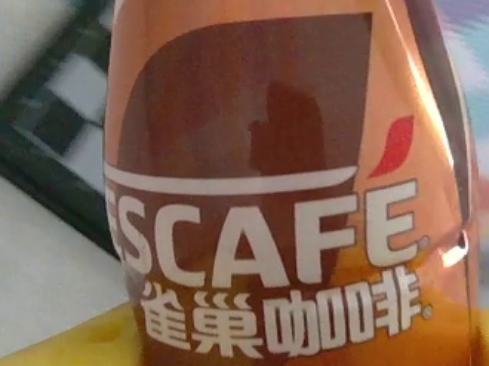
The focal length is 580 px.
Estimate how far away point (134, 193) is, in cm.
7.1
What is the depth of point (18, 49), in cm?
45.6
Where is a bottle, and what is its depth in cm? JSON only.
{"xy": [289, 162], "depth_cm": 6.5}
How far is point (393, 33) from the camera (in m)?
0.07
